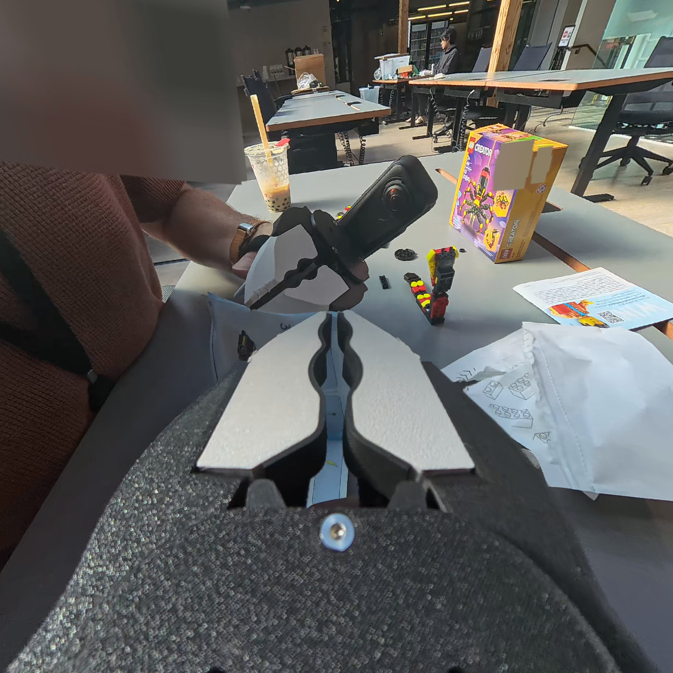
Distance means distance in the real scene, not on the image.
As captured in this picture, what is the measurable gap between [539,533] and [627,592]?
192mm

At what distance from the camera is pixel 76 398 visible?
0.264m

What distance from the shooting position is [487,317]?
32.9cm

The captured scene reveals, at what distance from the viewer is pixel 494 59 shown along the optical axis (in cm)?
356.6

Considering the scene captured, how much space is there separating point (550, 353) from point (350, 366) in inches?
7.69

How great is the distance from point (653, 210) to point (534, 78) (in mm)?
1352

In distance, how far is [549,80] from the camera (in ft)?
6.599

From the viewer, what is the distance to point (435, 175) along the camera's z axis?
74.4 cm

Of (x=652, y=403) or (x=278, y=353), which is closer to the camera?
(x=278, y=353)

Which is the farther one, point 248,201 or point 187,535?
point 248,201

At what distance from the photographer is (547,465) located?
0.168 metres

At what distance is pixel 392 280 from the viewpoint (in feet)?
1.334

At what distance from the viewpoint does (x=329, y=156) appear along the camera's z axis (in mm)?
1980

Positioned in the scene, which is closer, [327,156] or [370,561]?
[370,561]

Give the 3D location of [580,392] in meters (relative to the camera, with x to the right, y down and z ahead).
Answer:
(0.168, 0.039, 0.194)

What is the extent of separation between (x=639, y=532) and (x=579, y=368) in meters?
0.103

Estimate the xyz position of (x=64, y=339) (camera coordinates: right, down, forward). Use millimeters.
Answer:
(-237, 3, 246)
